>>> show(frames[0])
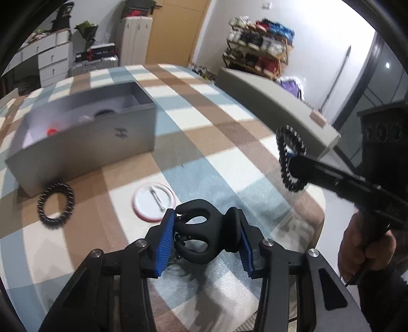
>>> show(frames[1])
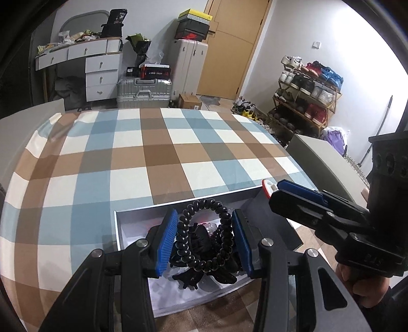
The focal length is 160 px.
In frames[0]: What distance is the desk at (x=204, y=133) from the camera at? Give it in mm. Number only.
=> 245
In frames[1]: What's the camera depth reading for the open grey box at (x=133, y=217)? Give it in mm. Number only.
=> 137
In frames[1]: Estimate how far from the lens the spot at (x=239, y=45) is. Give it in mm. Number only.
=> 1591
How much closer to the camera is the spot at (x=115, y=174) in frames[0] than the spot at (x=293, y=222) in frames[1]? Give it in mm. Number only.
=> 91
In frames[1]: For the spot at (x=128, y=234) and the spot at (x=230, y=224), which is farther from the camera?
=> spot at (x=128, y=234)
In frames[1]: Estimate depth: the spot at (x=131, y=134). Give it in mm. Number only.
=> 313
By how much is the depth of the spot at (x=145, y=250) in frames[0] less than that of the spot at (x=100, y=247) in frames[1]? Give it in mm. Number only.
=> 74
